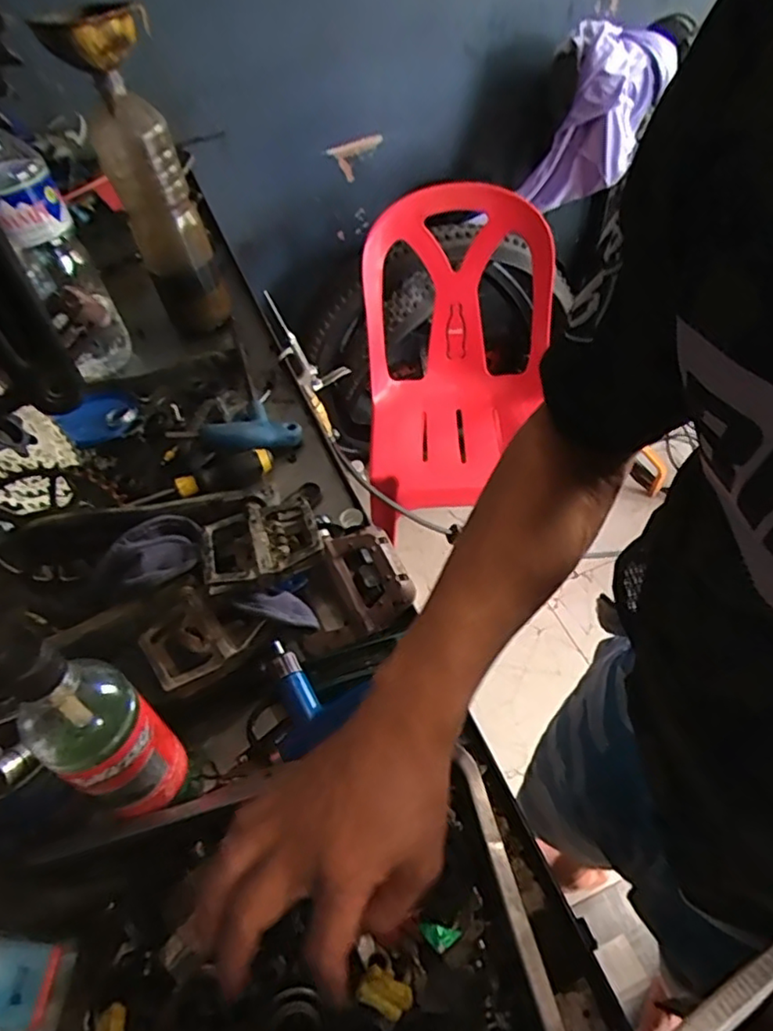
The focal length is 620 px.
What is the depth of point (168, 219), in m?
0.750
